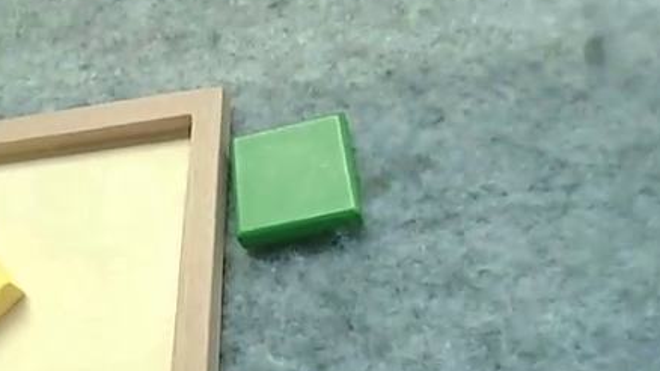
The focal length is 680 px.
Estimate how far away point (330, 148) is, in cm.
19.2
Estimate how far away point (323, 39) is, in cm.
22.3
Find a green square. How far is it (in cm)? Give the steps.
Location: (296, 172)
Edges: (234, 196), (356, 168)
Span in pixels = sqrt((356 - 234)**2 + (196 - 168)**2) = 125 px
Actual span ~ 3.5 cm
Distance from the camera = focal length * actual span / span in pixels = 680 * 3.5 / 125 = 19.0 cm
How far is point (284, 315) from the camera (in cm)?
18.5
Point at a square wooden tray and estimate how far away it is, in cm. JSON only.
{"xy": [112, 187], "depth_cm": 21.5}
